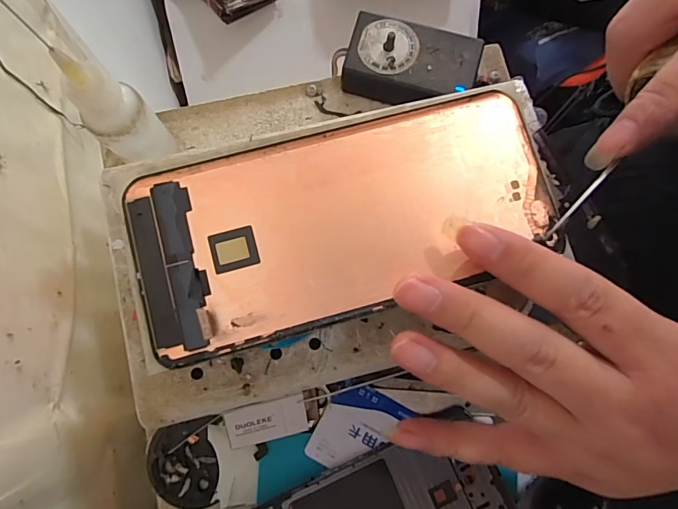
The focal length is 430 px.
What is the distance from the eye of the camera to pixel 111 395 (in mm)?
353

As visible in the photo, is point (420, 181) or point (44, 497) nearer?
point (420, 181)

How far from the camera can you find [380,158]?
0.173 meters

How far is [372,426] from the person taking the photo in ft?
0.868

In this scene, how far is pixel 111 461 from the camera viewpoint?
1.076ft

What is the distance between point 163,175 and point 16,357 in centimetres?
18.7

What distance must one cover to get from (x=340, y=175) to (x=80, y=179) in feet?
1.044

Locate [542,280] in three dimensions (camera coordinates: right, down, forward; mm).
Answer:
(72, 9, 152)

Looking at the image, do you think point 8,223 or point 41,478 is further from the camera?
point 8,223

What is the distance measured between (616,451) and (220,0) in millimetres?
803

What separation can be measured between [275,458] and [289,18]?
29.98 inches

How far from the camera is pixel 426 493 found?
248 mm

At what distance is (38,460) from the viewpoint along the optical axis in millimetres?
254

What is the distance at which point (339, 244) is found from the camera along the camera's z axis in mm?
167

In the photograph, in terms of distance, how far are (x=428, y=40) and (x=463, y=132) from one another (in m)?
0.150

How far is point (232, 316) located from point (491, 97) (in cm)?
13.6

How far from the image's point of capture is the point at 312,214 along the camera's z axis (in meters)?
0.168

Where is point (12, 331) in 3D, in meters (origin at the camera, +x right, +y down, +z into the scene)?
(-0.202, 0.047, 0.264)

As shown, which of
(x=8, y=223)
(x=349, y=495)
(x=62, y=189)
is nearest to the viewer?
(x=349, y=495)

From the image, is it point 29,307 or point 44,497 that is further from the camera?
point 29,307

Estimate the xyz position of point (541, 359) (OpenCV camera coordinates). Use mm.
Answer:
(72, 37, 151)

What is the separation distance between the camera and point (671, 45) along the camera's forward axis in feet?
0.591

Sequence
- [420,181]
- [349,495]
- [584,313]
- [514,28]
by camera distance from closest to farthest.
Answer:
[584,313] < [420,181] < [349,495] < [514,28]
